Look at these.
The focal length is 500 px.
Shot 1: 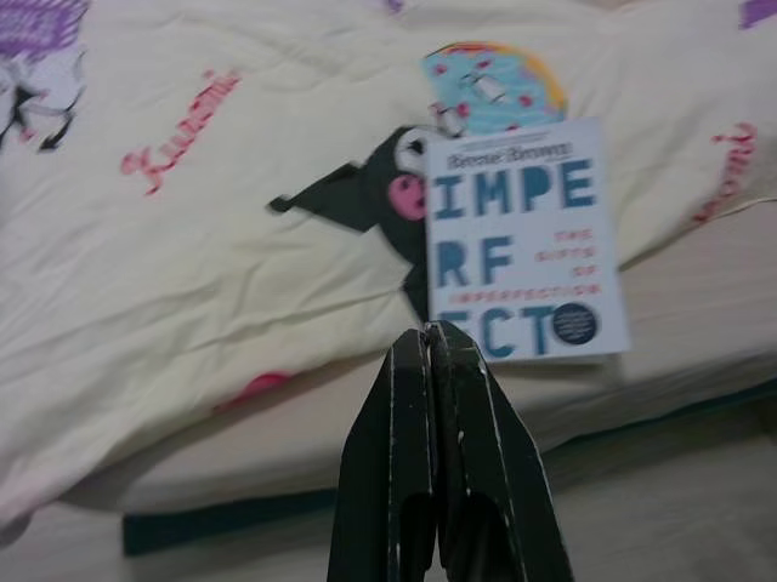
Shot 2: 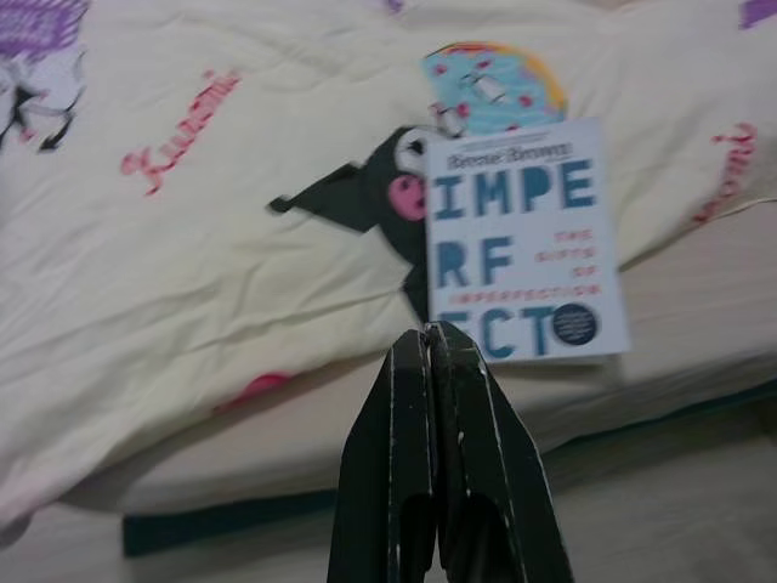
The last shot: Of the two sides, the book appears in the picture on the right.
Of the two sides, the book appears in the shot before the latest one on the right.
